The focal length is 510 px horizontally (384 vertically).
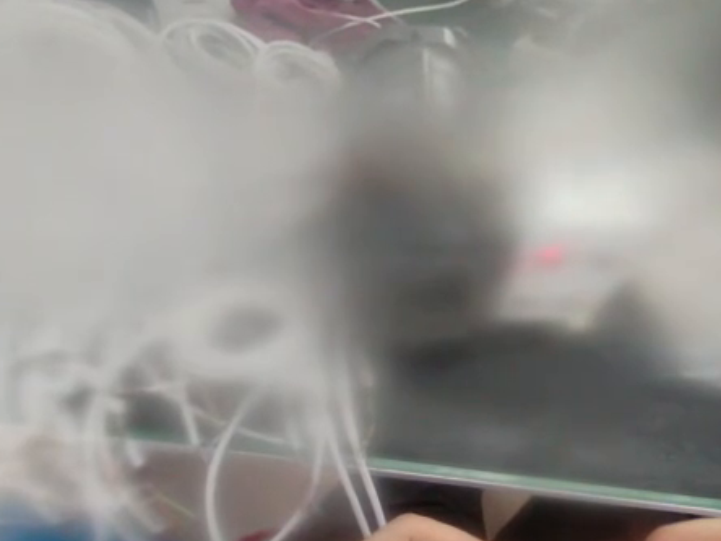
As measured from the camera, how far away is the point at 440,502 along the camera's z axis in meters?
0.424

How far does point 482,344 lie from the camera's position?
322 millimetres

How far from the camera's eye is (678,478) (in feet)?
0.819

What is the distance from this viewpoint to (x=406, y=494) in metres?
0.426

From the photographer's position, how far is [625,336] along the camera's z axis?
0.319m
